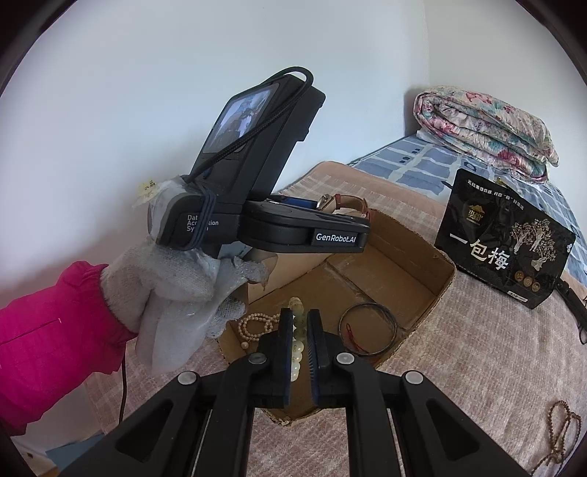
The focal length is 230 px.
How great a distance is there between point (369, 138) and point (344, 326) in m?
0.687

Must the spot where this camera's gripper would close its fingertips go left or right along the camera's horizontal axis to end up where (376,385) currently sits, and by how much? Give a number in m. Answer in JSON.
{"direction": "right", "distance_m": 0.025}

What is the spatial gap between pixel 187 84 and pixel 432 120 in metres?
0.958

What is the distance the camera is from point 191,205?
0.091 meters

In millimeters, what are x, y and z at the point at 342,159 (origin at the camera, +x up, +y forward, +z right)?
(286, 625, 142)

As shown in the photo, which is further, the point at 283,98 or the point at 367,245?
the point at 367,245

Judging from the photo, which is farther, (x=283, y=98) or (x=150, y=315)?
(x=150, y=315)

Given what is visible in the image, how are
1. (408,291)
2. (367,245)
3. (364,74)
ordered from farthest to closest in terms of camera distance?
(364,74) > (367,245) > (408,291)

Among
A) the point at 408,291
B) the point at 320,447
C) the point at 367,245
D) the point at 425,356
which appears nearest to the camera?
the point at 320,447

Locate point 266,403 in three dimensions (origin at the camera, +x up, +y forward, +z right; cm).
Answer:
(-5.1, 6.5, -1.0)

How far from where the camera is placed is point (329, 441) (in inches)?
6.36

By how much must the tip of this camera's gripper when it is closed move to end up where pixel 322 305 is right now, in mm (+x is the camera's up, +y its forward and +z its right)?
(-26, 146, 33)

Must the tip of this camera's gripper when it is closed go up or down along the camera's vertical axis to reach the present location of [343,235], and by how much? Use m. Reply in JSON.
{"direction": "up", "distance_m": 0.048}

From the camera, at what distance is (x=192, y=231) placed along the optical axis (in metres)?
0.096

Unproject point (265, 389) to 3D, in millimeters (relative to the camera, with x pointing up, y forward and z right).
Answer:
(-45, 66, -10)

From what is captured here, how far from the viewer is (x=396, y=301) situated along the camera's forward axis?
0.264m

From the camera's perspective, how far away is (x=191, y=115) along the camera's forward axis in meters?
0.279

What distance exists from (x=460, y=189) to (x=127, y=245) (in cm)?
51.3

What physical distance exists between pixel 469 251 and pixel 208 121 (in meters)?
0.455

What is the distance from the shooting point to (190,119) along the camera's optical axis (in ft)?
0.928

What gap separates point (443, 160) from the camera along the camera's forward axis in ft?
2.146

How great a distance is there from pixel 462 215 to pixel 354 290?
190mm

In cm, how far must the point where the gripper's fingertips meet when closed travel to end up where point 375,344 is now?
14.7

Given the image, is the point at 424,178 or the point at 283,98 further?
the point at 424,178

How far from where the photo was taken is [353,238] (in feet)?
0.457

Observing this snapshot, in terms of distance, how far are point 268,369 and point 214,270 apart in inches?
3.22

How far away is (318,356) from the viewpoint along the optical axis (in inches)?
3.13
